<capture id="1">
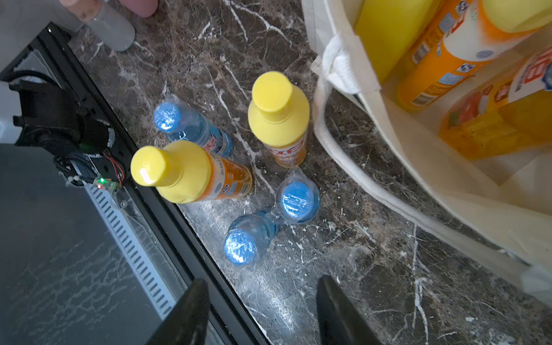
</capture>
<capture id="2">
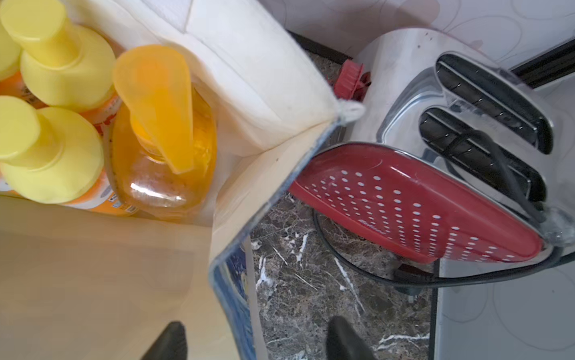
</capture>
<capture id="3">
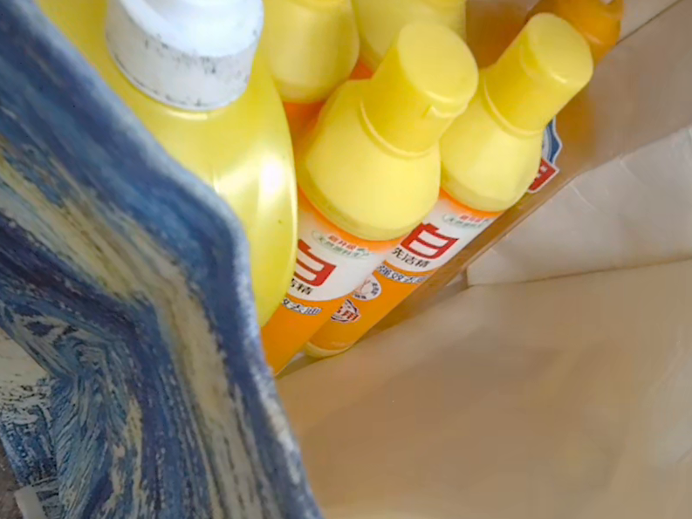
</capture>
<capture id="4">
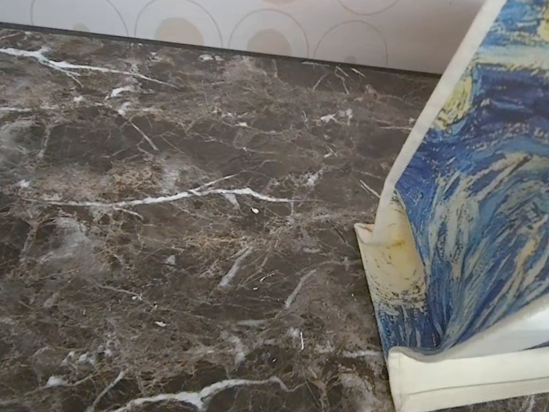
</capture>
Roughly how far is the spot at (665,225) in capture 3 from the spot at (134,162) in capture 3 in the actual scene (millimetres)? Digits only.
297

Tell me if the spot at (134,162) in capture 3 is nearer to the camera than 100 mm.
Yes

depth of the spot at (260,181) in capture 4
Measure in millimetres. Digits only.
396

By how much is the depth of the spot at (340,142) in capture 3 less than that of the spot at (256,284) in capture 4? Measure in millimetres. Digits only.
139

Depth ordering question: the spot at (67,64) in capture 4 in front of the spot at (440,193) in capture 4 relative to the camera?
No

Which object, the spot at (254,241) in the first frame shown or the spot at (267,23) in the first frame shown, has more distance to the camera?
spot at (267,23) in the first frame shown

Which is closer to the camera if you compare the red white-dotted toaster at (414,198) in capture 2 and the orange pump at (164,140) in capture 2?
orange pump

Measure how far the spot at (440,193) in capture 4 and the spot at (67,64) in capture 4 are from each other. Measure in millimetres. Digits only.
399

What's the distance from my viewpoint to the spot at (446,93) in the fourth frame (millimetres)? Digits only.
235

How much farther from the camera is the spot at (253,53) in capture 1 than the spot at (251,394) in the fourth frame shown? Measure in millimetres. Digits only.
127

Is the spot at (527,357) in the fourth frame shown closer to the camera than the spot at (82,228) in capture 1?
Yes

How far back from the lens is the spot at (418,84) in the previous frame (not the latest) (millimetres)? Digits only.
170

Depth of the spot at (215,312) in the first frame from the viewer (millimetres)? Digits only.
380

